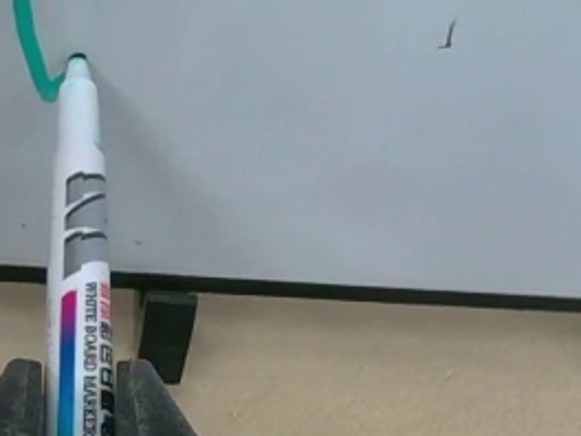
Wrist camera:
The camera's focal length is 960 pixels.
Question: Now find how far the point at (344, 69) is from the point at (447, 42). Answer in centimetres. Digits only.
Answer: 2.1

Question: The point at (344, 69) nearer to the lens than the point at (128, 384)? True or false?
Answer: False.

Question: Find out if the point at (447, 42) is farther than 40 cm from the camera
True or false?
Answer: False.

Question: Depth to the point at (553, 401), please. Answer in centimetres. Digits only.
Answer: 31.1

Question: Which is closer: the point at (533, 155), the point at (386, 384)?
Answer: point at (533, 155)

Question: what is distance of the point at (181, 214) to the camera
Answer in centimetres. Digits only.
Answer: 23.3

